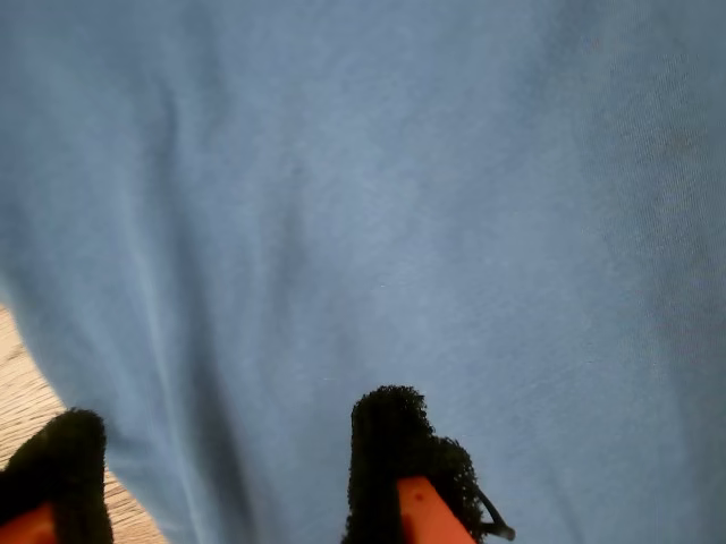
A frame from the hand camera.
<question>What distance separates the spot at pixel (133, 290) from the camera? Roughly is fine. Don't use digits.</question>
<answer>One hundred fifty-five millimetres</answer>
<question>Tell me how far into the scene the spot at pixel (68, 376) sits, measured from the camera. Roughly is fine. Don't use digits.</question>
<answer>One hundred sixty-five millimetres</answer>
<question>is the spot at pixel (117, 304) behind the spot at pixel (109, 52) depth-wise
Return a boolean.</question>
<answer>True</answer>
